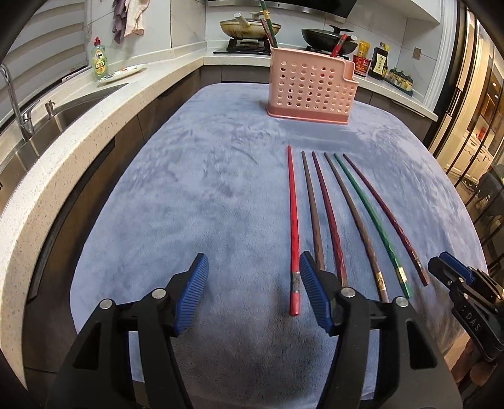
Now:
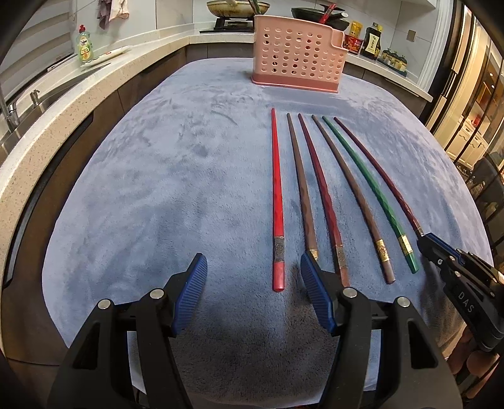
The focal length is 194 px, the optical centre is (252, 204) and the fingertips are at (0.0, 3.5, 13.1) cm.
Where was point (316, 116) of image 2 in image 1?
[328, 153]
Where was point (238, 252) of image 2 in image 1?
[262, 284]
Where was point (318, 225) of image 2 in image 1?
[328, 261]
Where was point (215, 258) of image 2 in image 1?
[243, 289]
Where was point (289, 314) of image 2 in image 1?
[303, 333]
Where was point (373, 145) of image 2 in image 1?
[378, 180]
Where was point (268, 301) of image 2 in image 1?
[286, 323]
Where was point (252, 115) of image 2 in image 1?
[270, 153]
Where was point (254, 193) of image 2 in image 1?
[275, 233]
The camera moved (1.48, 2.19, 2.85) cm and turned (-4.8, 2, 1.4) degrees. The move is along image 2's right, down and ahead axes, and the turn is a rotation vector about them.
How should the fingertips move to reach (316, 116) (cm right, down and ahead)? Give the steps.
Match in image 1: (328, 153)
Lens distortion: too large to triangulate
Depth ≈ 25.7 cm
Right of the camera ≈ 9.5 cm
Down from the camera ≈ -13.1 cm
From the fingertips = (right, down, depth) - fingertips = (9.5, -13.1, 25.7) - (0.0, 3.5, 13.1) = (9.5, -16.6, 12.6) cm
If I closed now, would that point be between the fingertips? no
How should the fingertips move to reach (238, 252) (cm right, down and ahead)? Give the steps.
Match in image 1: (262, 284)
Lens distortion: small
Corrected for the turn = (262, 284) rotated by (4.8, -2, -1.4) degrees = (257, 265)
Shift in x = 257 - 238 = 19 px
Pixels from centre = 257 - 252 = 5 px
Depth = (focal length · move right - pixels from centre · move ahead) / shift = (194 · 1.48 - 5 · 2.85) / 19 = (287.12 - 14.25) / 19 = 272.87 / 19 = 14.4 cm
Right of the camera = (x - centre x) · depth / focal length = (238 - 252) · 14.4 / 194 = -1.0 cm
Down from the camera = (y - centre y) · depth / focal length = (252 - 204) · 14.4 / 194 = 3.6 cm
From the fingertips = (right, down, depth) - fingertips = (-1.0, 3.6, 14.4) - (0.0, 3.5, 13.1) = (-1.0, 0.1, 1.3) cm
If I closed now, would that point be between the fingertips? maybe
